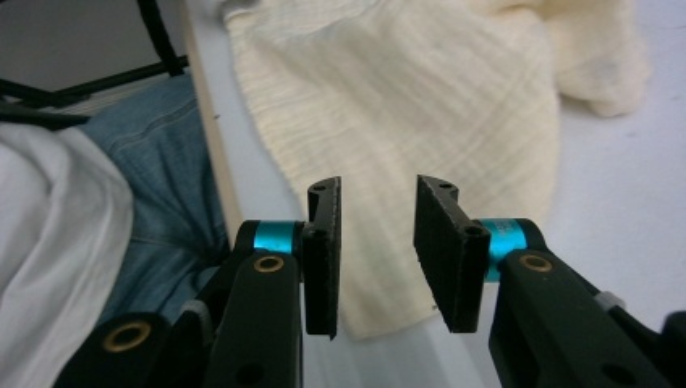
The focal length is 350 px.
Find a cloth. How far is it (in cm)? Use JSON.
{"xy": [448, 107], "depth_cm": 19.1}
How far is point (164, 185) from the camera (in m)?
0.316
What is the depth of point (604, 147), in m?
0.168
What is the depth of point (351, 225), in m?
0.162
